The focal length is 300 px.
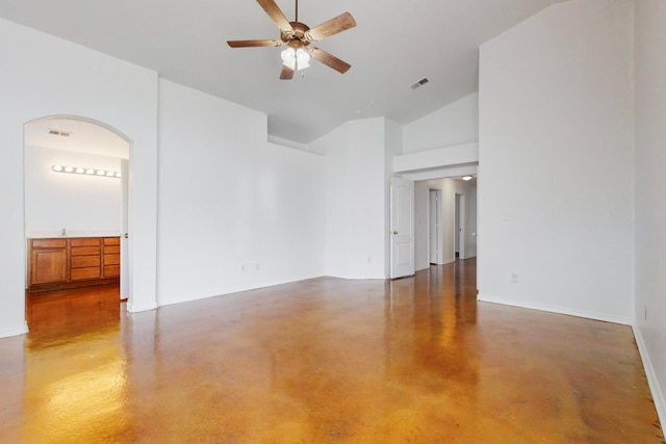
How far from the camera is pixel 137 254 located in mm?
4035

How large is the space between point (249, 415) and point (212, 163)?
399 centimetres

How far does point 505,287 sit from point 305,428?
3851 mm

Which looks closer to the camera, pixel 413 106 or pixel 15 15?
pixel 15 15

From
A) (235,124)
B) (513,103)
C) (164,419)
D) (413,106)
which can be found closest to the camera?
(164,419)

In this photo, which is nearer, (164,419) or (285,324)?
(164,419)

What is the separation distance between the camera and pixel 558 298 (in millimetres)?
4020

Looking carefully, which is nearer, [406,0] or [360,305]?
[406,0]

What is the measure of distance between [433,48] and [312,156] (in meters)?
3.09

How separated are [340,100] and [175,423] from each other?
5.28 meters

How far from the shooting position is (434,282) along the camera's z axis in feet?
20.1

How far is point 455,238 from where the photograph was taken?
10.2 m

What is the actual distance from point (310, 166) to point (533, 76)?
413cm

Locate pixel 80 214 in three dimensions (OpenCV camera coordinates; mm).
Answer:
(-5021, -145, 5969)

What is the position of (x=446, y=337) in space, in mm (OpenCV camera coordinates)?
(1185, 1202, 3121)

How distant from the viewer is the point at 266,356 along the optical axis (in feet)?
8.80

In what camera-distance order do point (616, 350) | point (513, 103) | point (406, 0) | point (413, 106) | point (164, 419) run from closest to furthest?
point (164, 419)
point (616, 350)
point (406, 0)
point (513, 103)
point (413, 106)

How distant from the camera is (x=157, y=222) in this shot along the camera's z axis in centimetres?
429

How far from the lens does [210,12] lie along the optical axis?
3.36m

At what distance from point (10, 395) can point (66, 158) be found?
5.33m

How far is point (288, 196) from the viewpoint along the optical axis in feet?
20.0

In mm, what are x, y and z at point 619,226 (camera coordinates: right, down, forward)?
(3475, 50, 3637)

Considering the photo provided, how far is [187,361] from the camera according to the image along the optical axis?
102 inches
